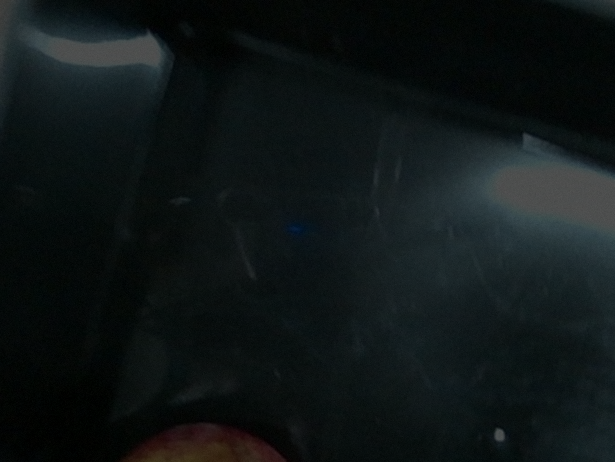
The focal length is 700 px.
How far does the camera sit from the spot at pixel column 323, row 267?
24.6 centimeters, roughly.
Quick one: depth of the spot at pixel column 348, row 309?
Looks like 24.6 centimeters.
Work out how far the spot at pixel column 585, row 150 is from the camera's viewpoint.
Approximately 24.3 centimeters.
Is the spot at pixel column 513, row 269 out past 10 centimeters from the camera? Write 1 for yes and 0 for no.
1
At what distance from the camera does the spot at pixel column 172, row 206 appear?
24.6 centimeters.
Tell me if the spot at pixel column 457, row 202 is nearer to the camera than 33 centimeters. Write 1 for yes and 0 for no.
1
